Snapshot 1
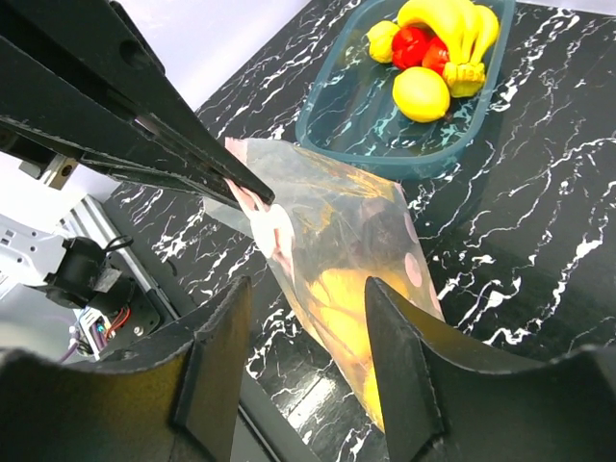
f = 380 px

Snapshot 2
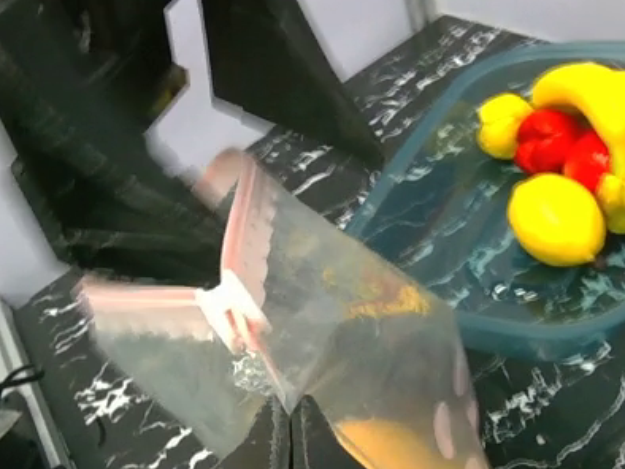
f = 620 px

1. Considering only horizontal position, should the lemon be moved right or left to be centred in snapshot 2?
left
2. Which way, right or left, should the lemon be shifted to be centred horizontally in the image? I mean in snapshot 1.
left
